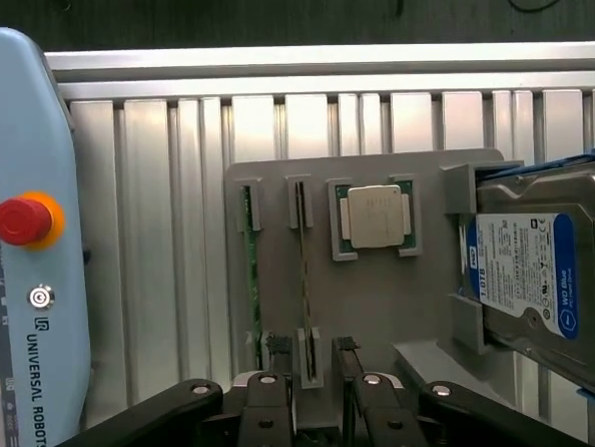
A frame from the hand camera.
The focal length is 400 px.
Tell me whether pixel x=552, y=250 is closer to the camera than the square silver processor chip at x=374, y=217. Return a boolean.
True
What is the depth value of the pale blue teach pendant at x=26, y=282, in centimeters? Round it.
About 25 centimeters.
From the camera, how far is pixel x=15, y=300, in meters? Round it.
About 0.25 meters.
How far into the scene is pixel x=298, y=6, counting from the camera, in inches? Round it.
About 45 inches.
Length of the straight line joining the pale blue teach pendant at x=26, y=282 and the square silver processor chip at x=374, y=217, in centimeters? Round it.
About 24 centimeters.
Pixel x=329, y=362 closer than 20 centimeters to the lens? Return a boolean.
False
